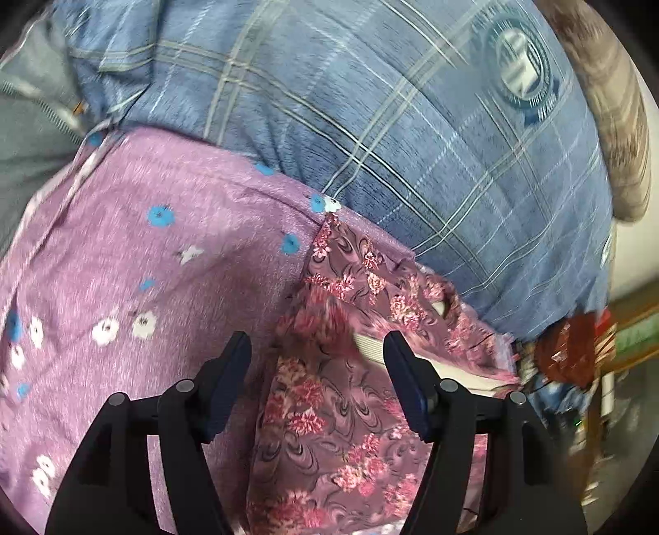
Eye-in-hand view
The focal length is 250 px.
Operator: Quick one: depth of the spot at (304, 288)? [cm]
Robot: Close to 20.8 cm.
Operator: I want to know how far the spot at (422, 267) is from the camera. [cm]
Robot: Close to 31.5 cm.
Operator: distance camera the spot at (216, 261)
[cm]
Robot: 17.7 cm, roughly.
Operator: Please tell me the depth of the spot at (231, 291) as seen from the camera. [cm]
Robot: Maybe 18.0 cm.
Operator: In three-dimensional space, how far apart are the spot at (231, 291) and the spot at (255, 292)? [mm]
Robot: It's about 19 mm.
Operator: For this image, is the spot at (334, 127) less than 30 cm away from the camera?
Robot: Yes.
